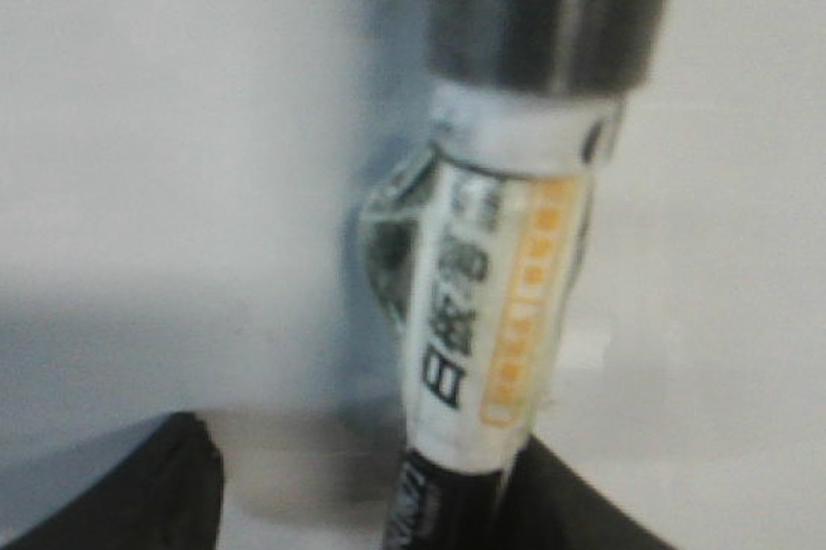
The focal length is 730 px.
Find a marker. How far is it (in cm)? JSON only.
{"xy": [537, 54], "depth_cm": 6.6}
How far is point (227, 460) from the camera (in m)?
0.128
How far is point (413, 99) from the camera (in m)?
0.094
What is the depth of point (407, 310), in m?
0.092
